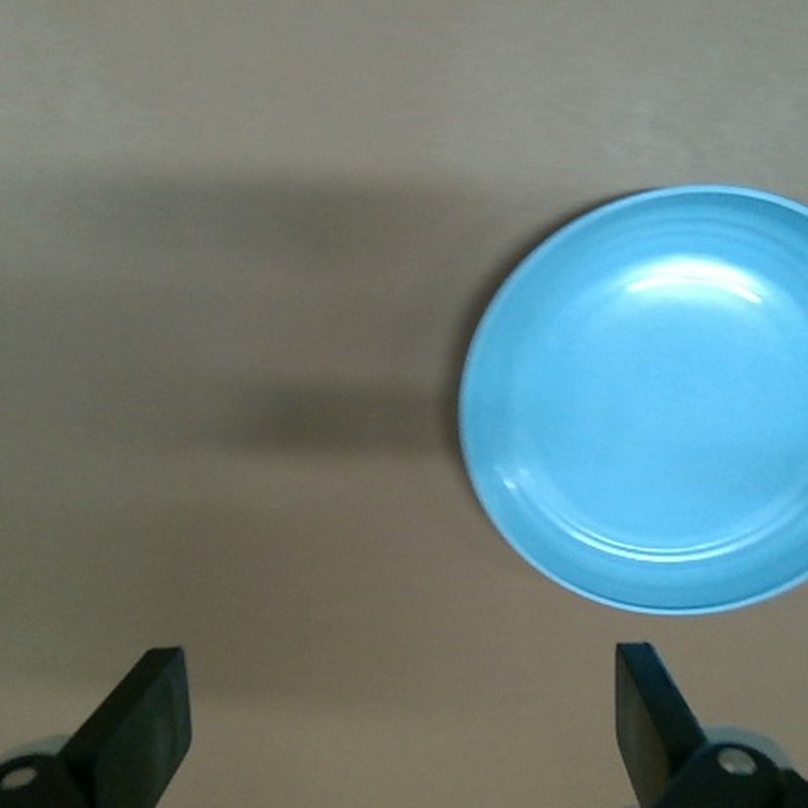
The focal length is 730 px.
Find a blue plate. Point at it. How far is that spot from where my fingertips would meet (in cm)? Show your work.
Where the fingertips would meet: at (403, 654), depth ≈ 16.4 cm
Blue plate: at (692, 391), depth ≈ 33.2 cm
Forward = object depth − fingertip depth = 33.2 − 16.4 = 16.8 cm
Right of the fingertips ≈ 12.1 cm
Down from the fingertips ≈ -5.9 cm
Straight-line distance = √(forward² + right² + down²) = √(16.8² + 12.1² + (-5.9)²) = 21.5 cm
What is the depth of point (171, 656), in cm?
14.1
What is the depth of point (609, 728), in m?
0.391
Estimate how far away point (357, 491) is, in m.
0.363
